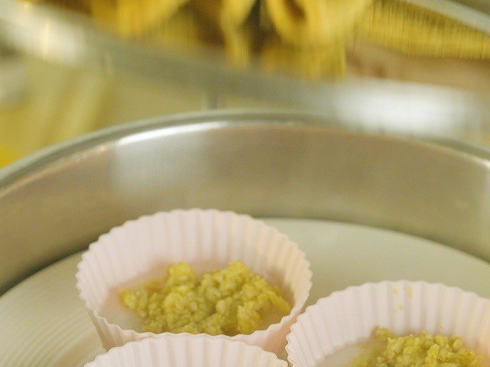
Tell me how far into the scene the spot at [9, 221] sits, measured from the camera. Answer in a sentence.
Answer: From where the picture was taken, the spot at [9, 221] is about 35.5 centimetres away.
Please tell me the depth of the yellow crumbly filling seen at [207, 302] as seen from the camera. Answer in a sentence.
Answer: Along the camera's viewing axis, the yellow crumbly filling seen at [207, 302] is 34.8 centimetres out.
depth of the pale pink silicone seen at [198, 251] relative to the spot at [391, 71], how much more
Answer in a sentence.
Answer: From the viewpoint, the pale pink silicone seen at [198, 251] is farther than the spot at [391, 71] by approximately 10.3 centimetres.
